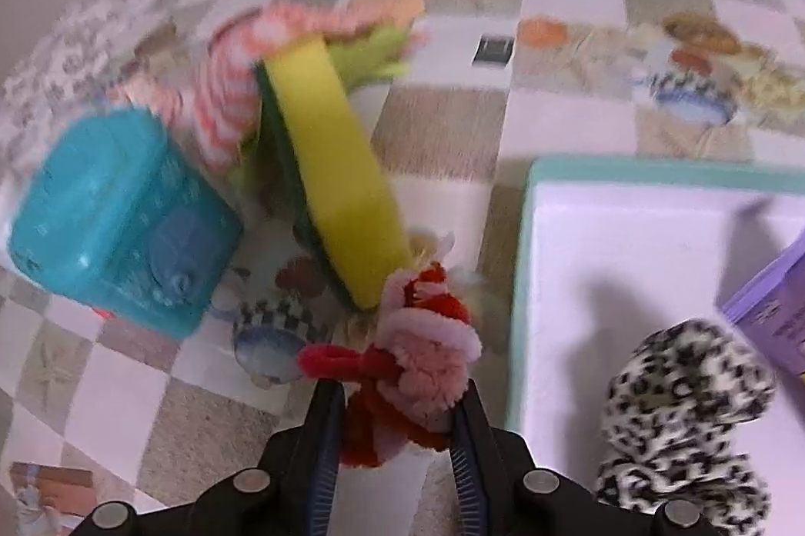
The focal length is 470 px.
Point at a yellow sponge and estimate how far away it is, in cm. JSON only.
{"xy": [349, 220], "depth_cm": 13.6}
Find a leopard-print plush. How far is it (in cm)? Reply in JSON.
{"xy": [690, 383], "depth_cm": 12.1}
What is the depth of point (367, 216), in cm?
13.7
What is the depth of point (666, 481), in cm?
11.7
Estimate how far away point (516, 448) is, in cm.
8.8
